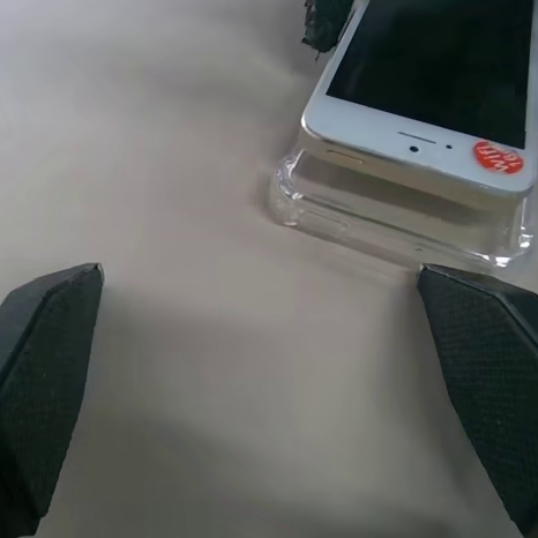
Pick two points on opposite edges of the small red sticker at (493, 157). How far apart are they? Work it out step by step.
True span ≈ 1.1 cm
Edges: (474, 150), (521, 168)
Apparent span = sqrt((521 - 474)^2 + (168 - 150)^2) = 50 px
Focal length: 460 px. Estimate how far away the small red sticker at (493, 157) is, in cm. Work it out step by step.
Distance = focal length * true span / apparent span = 460 * 1.1 / 50 = 10.1 cm
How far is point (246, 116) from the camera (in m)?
0.131
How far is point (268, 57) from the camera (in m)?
0.145
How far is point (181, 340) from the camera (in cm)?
9.5
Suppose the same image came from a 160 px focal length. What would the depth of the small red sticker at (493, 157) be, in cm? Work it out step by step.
Distance = focal length * true span / apparent span = 160 * 1.1 / 50 = 3.5 cm
